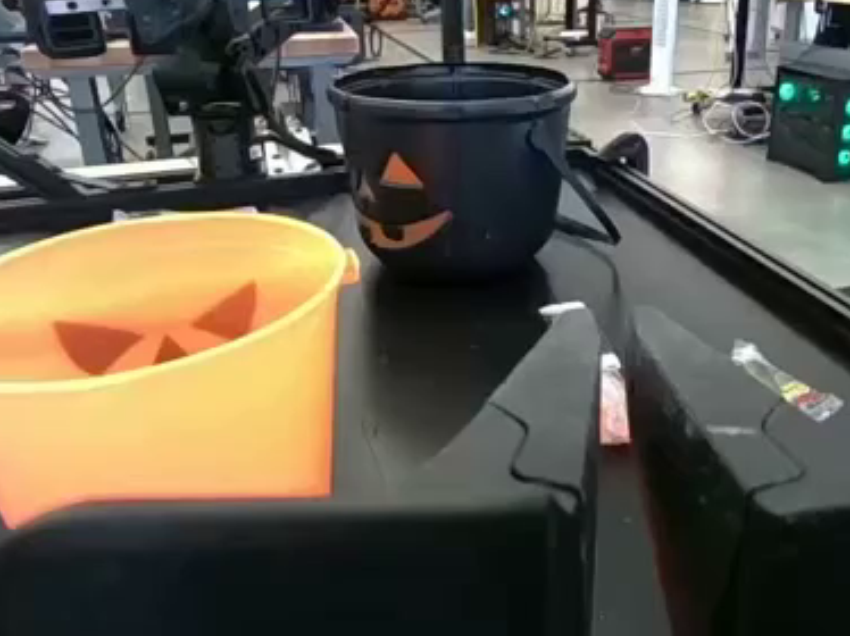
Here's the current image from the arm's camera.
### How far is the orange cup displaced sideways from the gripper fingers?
left by 0.206 m

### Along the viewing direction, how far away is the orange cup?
approximately 0.322 m

